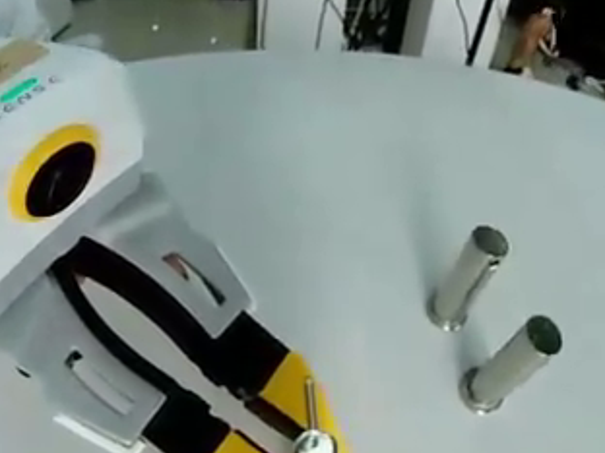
Operator: What distance is the surface at (x=415, y=213) from the camera at?
Robot: That's 10.8 inches.
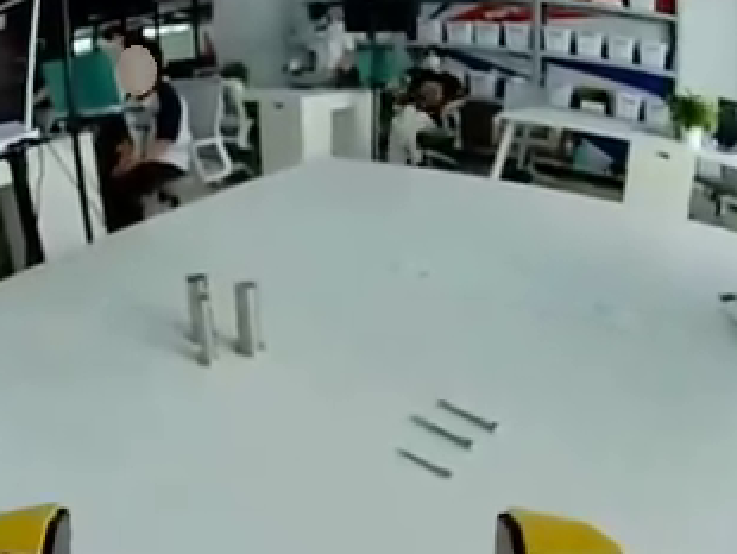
Operator: What distance is the surface at (x=498, y=288) from the camera at?
Robot: That's 23.3 inches.
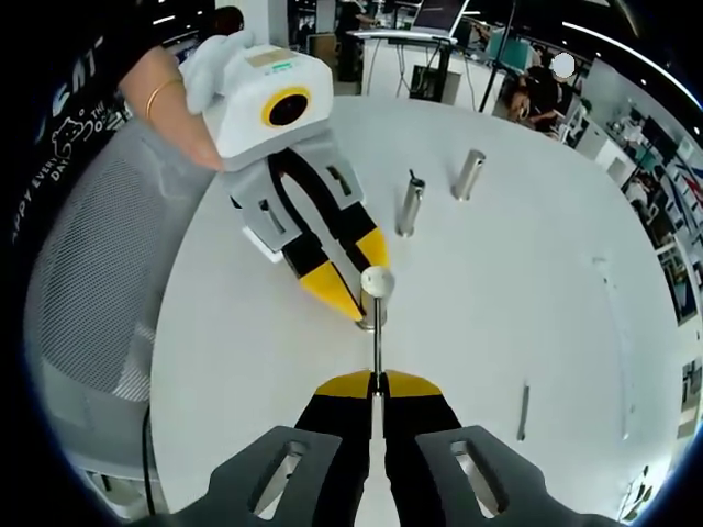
Operator: What distance is the surface at (x=472, y=121) from the camera at?
Robot: That's 15.9 inches.
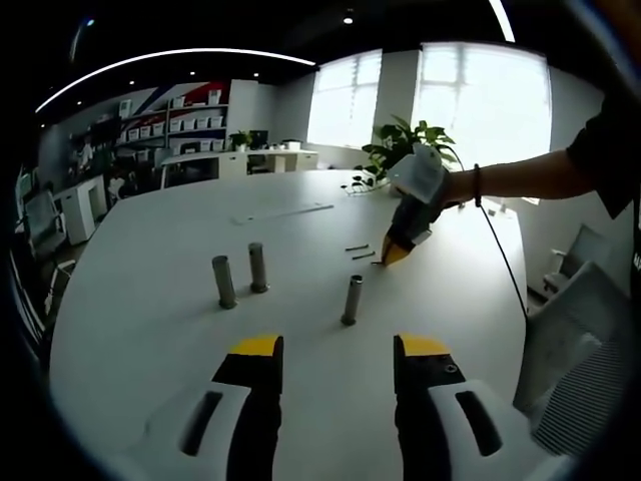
Operator: What distance is the surface at (x=204, y=309) from the camera at?
Robot: That's 8.6 inches.
